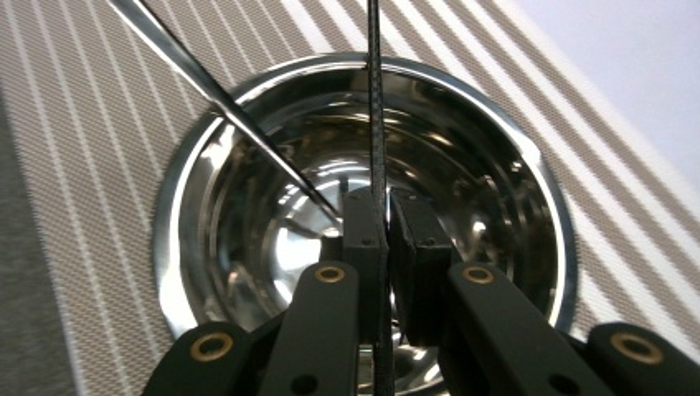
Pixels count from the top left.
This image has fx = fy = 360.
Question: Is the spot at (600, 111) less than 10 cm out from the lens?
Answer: no

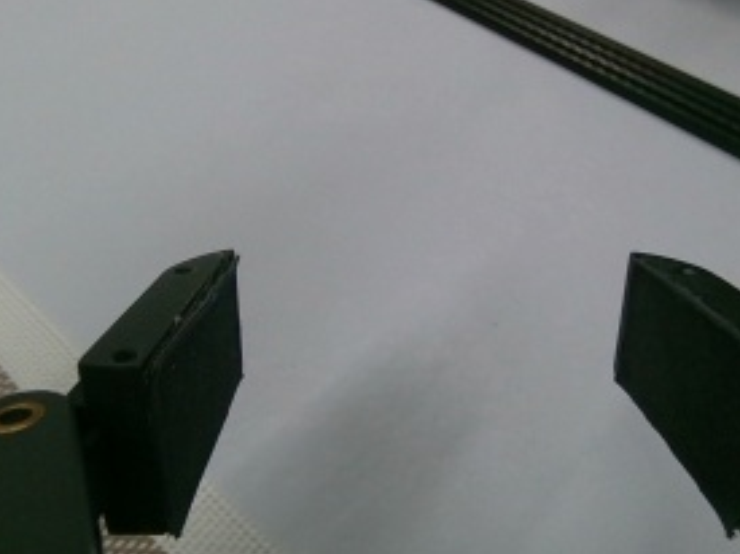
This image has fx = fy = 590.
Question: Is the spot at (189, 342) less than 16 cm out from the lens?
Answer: yes

